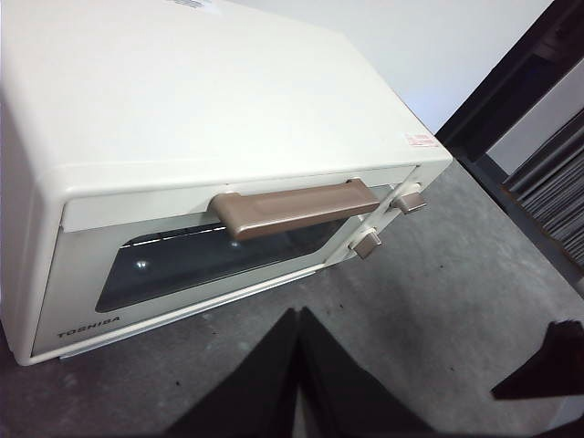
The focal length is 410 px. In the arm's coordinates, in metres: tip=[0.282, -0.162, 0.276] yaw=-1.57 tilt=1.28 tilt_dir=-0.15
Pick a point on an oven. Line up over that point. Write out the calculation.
Oven: at (183, 101)
Going straight down, the gripper lands at: (242, 395)
Gap right in the image ≈ -0.062 m
Gap up in the image ≈ 0.160 m
Image right, in the arm's axes = (cos(yaw), sin(yaw)) = (cos(-1.57), sin(-1.57)) = (0.001, -1.000)
Image up, in the arm's axes = (-sin(yaw), cos(yaw)) = (1.000, 0.001)
Move = gap right · image right + gap up · image up = -0.062 · (0.001, -1.000) + 0.160 · (1.000, 0.001) = (0.160, 0.062) m
New position = tip + move = (0.282, -0.162) + (0.160, 0.062) = (0.442, -0.100) m
Length of the move = √(0.160² + 0.062²) = 0.172 m
Already lined up (within 0.02 m)? 0.172 ≥ 0.02, so no
